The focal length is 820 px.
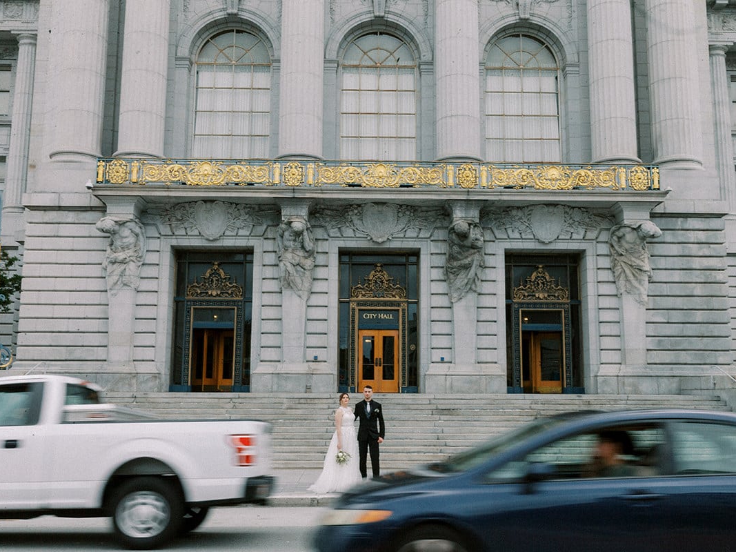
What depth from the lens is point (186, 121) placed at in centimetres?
3080

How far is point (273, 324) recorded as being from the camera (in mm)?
27869

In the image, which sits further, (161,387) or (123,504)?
(161,387)

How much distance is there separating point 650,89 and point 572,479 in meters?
26.5

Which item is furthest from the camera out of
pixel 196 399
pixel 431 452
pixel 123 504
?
pixel 196 399

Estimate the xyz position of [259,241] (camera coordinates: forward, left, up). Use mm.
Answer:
(28501, 3764, 1210)

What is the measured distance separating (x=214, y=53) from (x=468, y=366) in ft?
50.9

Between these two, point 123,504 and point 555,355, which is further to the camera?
point 555,355

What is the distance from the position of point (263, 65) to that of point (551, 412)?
56.4 feet

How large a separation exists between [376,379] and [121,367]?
868cm

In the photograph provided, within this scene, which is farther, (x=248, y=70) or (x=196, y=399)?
(x=248, y=70)

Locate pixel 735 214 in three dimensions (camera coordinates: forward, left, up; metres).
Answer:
(40.13, -18.12, 3.04)

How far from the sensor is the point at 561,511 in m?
6.48

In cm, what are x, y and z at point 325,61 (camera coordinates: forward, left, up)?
(3099, 162, 810)

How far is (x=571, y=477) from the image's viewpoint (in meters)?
6.68

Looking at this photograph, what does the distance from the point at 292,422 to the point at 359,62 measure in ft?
50.8

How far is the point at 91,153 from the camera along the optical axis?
1139 inches

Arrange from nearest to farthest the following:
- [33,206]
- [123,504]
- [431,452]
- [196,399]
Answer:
[123,504] < [431,452] < [196,399] < [33,206]

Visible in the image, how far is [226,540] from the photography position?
9920 millimetres

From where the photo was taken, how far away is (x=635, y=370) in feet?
89.8

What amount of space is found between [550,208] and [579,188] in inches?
49.4

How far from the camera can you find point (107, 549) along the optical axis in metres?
9.33

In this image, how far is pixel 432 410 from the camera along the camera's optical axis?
2345 centimetres
